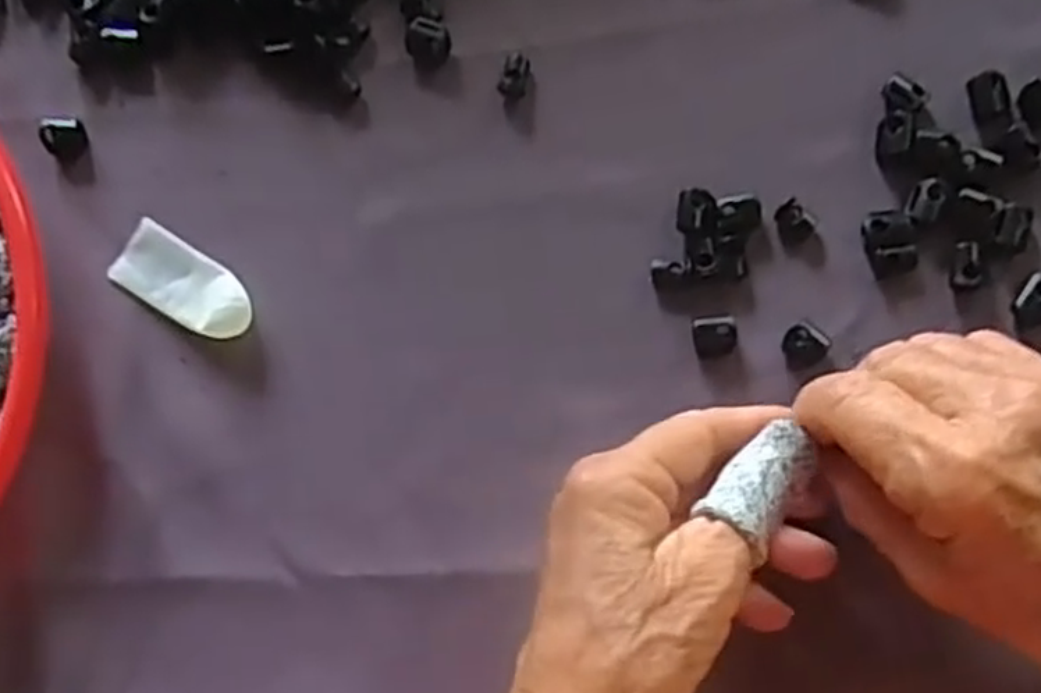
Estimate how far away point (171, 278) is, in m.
0.354
